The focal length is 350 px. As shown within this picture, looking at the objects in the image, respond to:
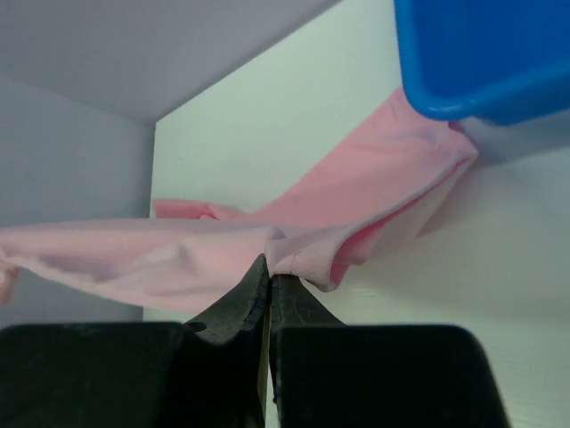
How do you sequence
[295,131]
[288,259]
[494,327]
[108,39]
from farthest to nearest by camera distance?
[108,39] → [295,131] → [494,327] → [288,259]

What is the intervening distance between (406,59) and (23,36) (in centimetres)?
63.6

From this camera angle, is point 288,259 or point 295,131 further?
point 295,131

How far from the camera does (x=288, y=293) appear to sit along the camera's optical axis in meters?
0.10

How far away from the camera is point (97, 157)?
0.79m

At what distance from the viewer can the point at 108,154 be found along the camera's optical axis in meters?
0.81

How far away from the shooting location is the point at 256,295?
9.6cm

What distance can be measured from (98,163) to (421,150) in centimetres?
70.2

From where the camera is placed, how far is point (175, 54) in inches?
24.95

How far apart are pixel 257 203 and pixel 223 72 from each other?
29.9 cm

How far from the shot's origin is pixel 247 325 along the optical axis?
7.6cm

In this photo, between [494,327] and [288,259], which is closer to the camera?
[288,259]

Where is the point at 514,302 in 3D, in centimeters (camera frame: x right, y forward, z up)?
(20.4, 31.2, -7.7)

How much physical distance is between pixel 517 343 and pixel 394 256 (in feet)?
0.45

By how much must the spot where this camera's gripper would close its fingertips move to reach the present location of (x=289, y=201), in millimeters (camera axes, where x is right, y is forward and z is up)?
(8, 344, 40)

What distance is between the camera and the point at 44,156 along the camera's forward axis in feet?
2.32

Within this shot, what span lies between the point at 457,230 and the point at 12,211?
751 mm

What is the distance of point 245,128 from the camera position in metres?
0.62

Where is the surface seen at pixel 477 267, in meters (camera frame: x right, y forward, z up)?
(0.184, 0.337, -0.049)

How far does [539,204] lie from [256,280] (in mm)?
312

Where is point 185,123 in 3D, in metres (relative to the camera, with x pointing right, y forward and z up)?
(-0.220, 0.764, 0.202)

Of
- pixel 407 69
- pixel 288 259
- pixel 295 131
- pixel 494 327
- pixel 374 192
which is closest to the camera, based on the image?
pixel 288 259

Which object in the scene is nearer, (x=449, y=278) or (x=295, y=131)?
(x=449, y=278)

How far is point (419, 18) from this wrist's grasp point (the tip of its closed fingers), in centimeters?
26.4

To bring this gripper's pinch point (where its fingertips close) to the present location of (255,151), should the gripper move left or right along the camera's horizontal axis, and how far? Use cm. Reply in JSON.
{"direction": "left", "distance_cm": 4.8}

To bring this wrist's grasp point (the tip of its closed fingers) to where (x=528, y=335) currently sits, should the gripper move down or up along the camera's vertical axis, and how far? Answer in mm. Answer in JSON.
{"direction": "down", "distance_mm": 84}

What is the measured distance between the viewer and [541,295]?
30.0cm
